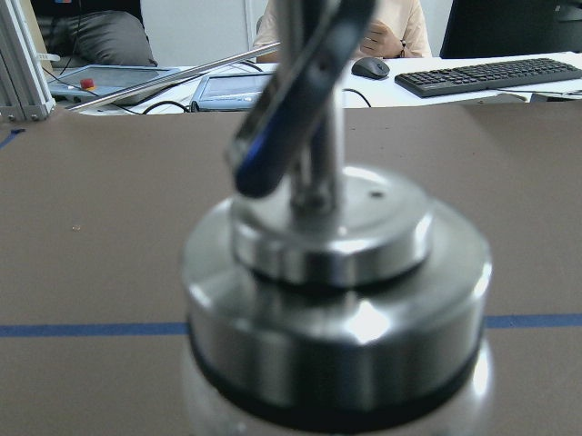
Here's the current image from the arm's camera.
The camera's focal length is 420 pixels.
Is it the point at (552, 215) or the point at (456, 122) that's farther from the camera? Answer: The point at (456, 122) is further.
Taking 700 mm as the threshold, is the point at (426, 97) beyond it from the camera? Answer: Yes
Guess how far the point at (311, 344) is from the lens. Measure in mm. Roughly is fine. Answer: Depth: 106 mm.
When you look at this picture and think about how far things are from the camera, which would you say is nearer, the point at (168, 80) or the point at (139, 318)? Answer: The point at (139, 318) is in front.
